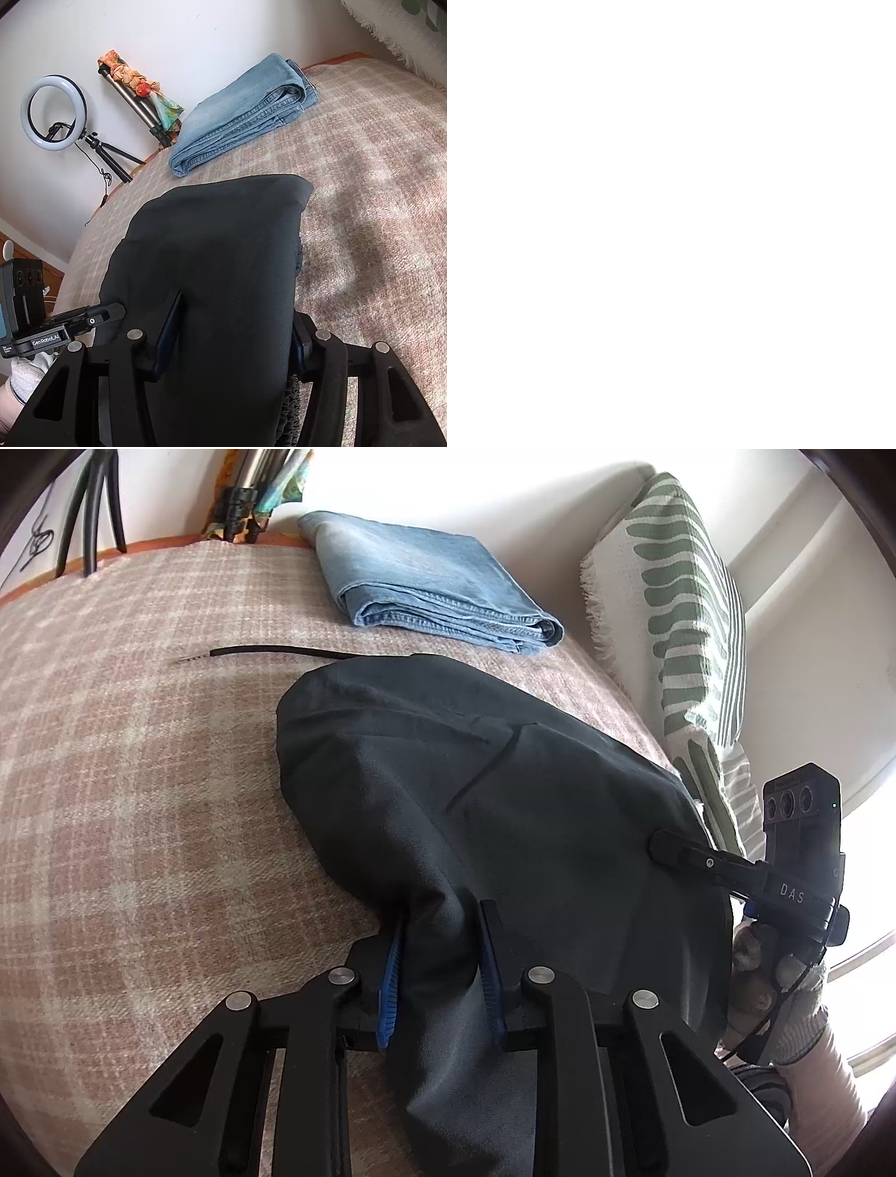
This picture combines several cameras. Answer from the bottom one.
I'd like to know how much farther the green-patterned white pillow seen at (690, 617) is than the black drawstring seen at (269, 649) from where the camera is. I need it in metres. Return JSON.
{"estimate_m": 0.185}
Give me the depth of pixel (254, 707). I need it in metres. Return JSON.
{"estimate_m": 0.148}
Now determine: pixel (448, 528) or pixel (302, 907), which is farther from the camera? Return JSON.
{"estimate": "pixel (448, 528)"}
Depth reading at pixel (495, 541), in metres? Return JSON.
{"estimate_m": 0.414}
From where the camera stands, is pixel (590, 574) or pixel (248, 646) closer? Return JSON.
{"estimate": "pixel (248, 646)"}
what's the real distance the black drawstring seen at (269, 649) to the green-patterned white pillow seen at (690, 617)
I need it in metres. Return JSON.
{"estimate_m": 0.560}
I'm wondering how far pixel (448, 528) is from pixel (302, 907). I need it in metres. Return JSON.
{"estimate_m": 0.533}
